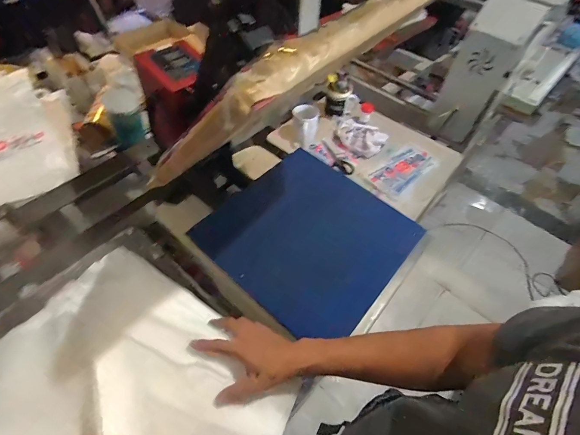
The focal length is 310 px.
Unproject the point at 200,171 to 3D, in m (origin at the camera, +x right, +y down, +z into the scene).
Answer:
(-0.233, -0.120, 0.809)

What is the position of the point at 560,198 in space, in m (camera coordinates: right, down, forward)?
(1.496, -0.108, 1.735)

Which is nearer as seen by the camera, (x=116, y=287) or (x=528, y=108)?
(x=116, y=287)

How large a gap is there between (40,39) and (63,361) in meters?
2.167

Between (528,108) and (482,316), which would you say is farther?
(482,316)

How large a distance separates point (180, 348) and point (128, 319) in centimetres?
10.7

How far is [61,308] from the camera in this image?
0.505m

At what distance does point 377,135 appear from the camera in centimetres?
101.3

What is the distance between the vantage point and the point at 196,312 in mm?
566

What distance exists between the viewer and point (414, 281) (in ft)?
4.815

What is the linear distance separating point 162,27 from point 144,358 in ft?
4.337

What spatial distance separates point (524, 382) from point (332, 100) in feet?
3.207

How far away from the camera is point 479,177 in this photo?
1.647 metres

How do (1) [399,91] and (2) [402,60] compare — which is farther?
(2) [402,60]

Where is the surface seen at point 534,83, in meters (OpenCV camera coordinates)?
(0.858, -0.470, 1.104)

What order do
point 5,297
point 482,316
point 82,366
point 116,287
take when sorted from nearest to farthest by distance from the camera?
point 82,366
point 116,287
point 5,297
point 482,316

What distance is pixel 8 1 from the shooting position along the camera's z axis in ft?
5.513

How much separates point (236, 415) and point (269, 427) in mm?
52

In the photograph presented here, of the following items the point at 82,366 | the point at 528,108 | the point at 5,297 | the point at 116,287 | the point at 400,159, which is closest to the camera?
the point at 82,366

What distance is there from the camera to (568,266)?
1.448 meters

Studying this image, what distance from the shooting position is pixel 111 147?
0.952 metres

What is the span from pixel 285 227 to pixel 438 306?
3.293 feet

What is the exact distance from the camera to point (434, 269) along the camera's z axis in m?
1.466
